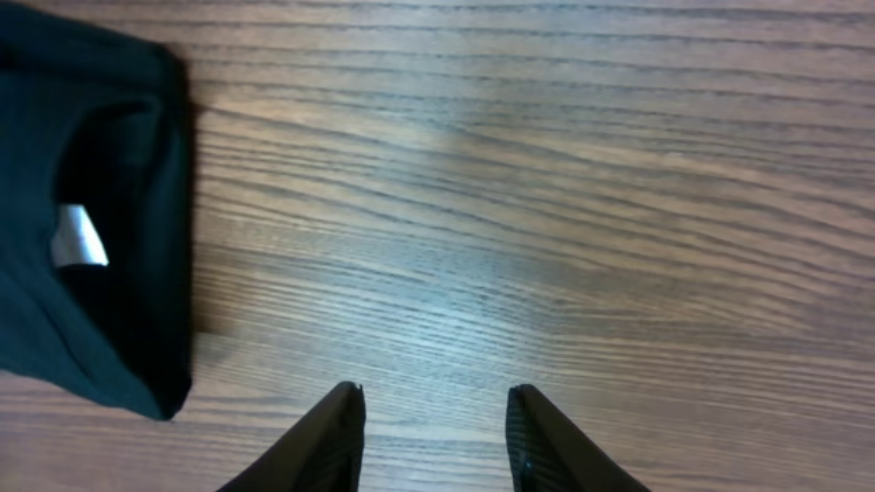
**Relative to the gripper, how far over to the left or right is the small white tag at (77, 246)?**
166 millimetres left

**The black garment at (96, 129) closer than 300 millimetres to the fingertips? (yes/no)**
yes

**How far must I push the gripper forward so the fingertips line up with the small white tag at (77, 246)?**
about 111 millimetres

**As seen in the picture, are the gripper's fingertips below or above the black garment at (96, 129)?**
below

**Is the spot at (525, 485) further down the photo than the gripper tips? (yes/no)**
yes

